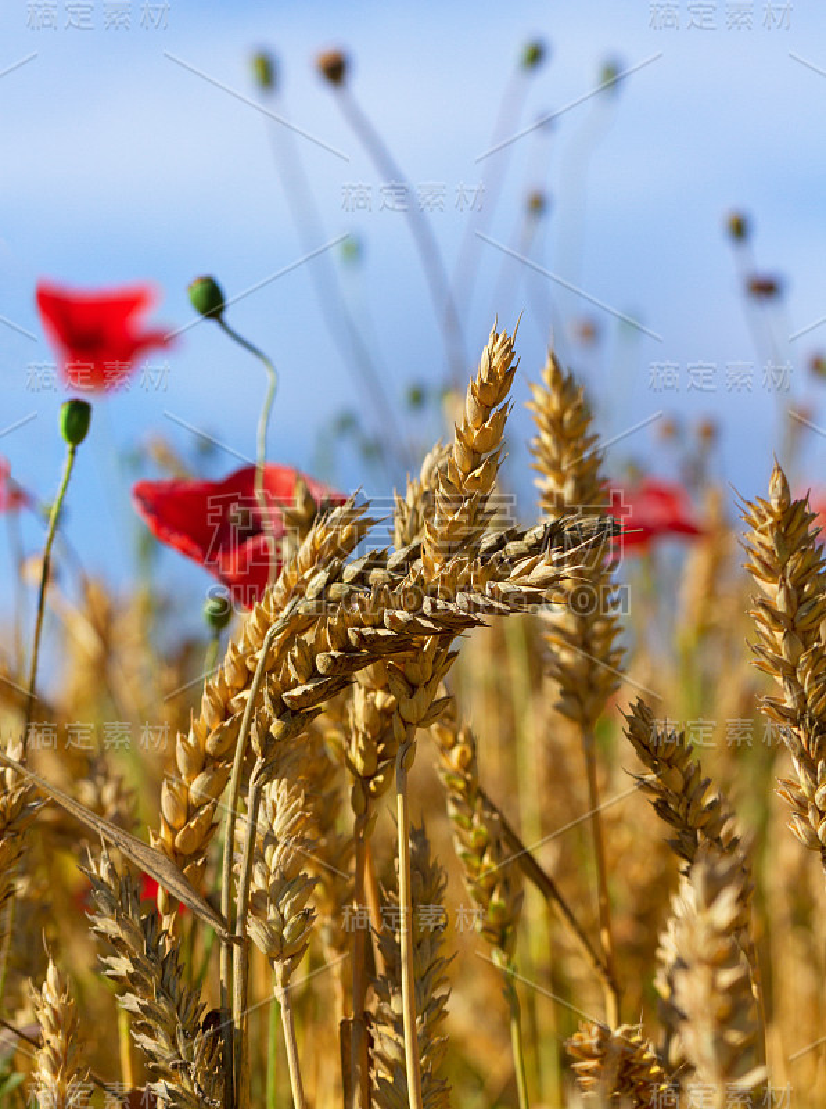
Could you tell me how far apart the red poppy flower at <226, 521> and the long poppy stem at <45, 588> really are?
=> 89 mm.
Out of the red poppy flower at <226, 521> and the long poppy stem at <45, 588>, which is closer in?
=> The long poppy stem.
Length of the red poppy flower at <226, 521>?
=> 59 mm.
